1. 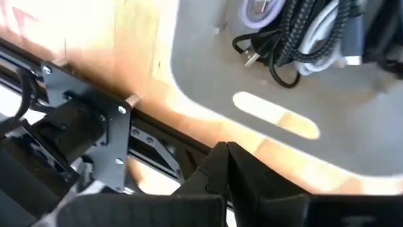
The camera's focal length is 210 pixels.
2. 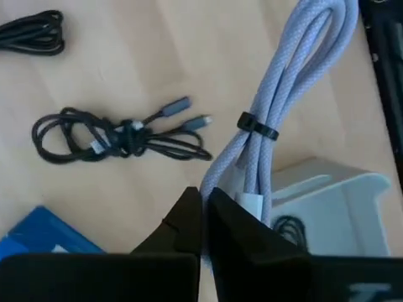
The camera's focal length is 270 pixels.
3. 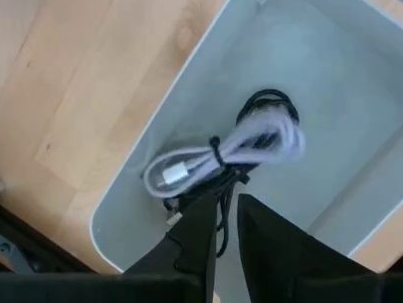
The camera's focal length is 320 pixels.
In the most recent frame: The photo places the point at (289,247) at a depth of 6.9cm.
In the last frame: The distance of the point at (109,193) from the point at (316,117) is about 15.3cm.
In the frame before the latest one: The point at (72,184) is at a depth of 31.7cm.
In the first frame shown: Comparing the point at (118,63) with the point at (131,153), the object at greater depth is the point at (131,153).
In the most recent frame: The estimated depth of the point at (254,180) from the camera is 25.1cm.
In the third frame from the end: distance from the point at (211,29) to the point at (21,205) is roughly 20.5cm
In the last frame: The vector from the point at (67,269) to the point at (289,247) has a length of 24.9cm.
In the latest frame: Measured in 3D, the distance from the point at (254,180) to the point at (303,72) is 8.6cm.
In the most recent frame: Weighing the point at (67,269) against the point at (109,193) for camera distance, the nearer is the point at (109,193).
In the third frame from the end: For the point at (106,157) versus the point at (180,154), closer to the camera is the point at (180,154).
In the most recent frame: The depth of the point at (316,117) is 23.5cm.
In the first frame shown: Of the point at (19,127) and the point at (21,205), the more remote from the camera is the point at (19,127).
